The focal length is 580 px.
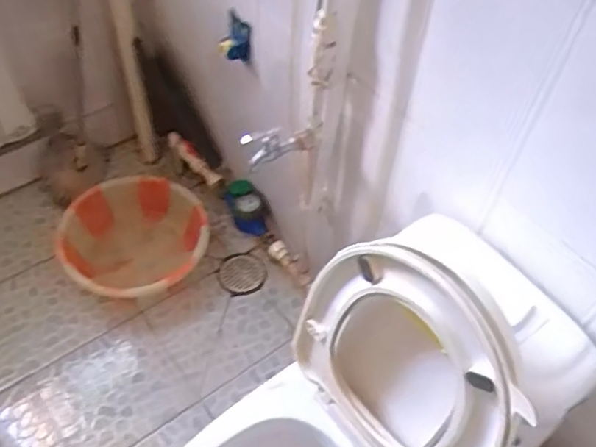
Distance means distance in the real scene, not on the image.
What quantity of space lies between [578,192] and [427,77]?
27.6cm

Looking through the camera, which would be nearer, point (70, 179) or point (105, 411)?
point (105, 411)

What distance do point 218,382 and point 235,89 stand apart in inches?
29.87

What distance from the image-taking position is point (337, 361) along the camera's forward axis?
0.91 meters

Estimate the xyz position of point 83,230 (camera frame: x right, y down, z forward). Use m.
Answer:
(-0.606, 0.020, 1.632)

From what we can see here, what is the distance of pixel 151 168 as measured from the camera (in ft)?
6.29

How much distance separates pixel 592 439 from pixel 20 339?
130.5 cm

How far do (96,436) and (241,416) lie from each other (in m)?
0.58

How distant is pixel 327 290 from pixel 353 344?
0.10m

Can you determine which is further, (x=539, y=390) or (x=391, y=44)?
(x=391, y=44)

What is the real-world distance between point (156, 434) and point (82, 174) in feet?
2.81

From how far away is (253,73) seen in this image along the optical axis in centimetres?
143.4

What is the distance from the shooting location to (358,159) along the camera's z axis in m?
1.17

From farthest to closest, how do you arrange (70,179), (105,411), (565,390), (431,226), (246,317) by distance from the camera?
(70,179), (246,317), (105,411), (431,226), (565,390)

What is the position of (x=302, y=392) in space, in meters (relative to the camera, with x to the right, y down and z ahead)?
(0.007, 0.294, 1.001)

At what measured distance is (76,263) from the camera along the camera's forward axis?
1.62 metres

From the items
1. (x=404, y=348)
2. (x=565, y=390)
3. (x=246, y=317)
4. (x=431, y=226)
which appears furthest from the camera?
(x=246, y=317)

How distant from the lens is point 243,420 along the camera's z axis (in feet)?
3.25

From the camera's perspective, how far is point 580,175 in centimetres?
73.1

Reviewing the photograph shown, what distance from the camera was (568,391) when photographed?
75.0cm

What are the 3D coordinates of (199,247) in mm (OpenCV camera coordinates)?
(-266, 64, 1554)

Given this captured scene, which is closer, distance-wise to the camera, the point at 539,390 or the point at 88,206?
the point at 539,390

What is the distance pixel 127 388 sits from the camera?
1.44 m
